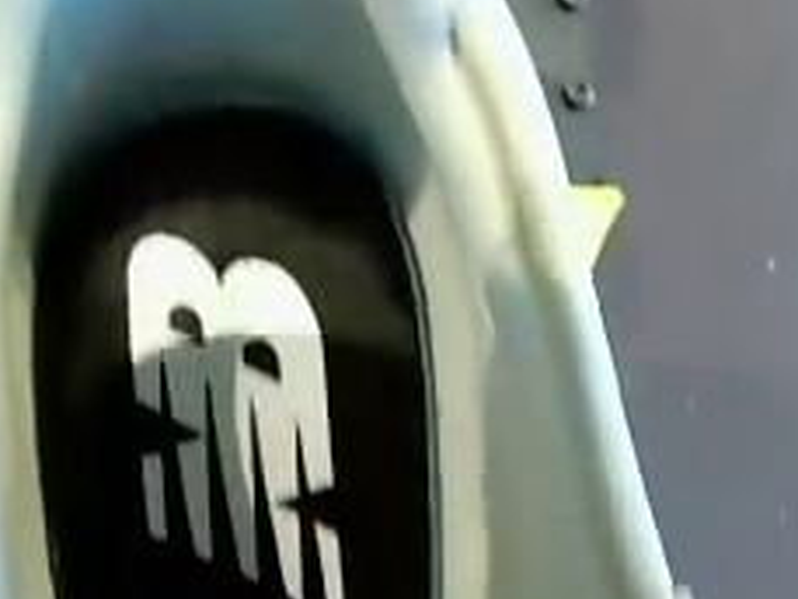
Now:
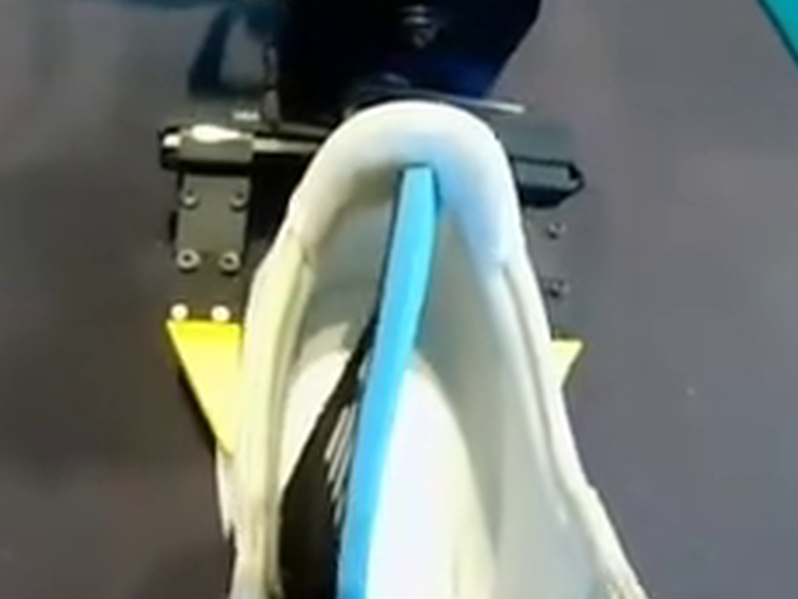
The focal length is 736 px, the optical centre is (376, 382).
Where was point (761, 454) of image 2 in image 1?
out of view
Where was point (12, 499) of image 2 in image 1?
out of view
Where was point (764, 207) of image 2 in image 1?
out of view
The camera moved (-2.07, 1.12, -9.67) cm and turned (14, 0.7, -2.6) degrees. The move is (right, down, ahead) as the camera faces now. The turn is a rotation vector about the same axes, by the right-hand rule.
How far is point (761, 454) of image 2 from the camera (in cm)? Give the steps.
Match in image 1: out of view, so can't triangulate
Estimated depth ≈ 26.4 cm
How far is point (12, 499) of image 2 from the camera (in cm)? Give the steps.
Match in image 1: out of view, so can't triangulate
Estimated depth ≈ 21.5 cm
